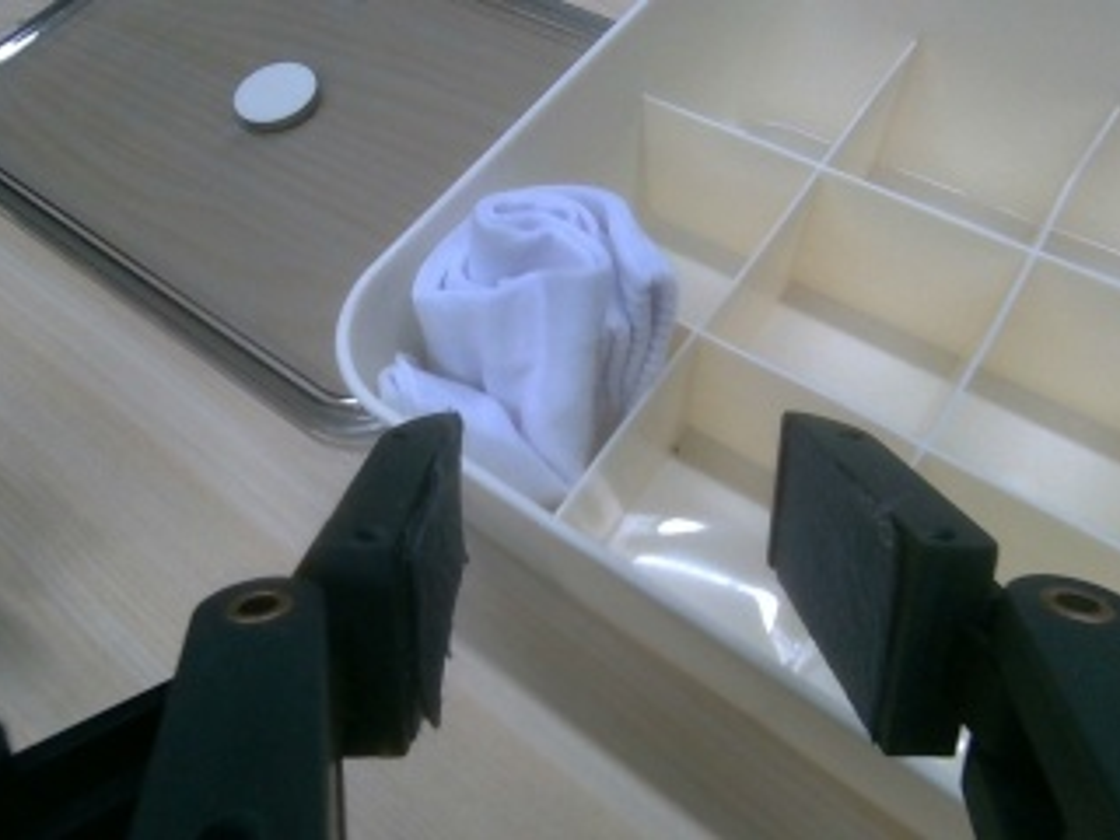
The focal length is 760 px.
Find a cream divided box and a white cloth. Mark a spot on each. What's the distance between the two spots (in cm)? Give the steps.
Cream divided box: pixel (953, 187), depth: about 25.4 cm
White cloth: pixel (547, 292), depth: about 16.1 cm
Offset in the image plane: about 14.6 cm
Depth offset = 25.4 - 16.1 = 9.3 cm
Straight-line distance = sqrt(offset in the image plane^2 + depth offset^2) = sqrt(14.6^2 + 9.3^2) = 17.3 cm
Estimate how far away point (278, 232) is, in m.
0.281
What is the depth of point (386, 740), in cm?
7.3
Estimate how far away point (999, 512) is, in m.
0.164
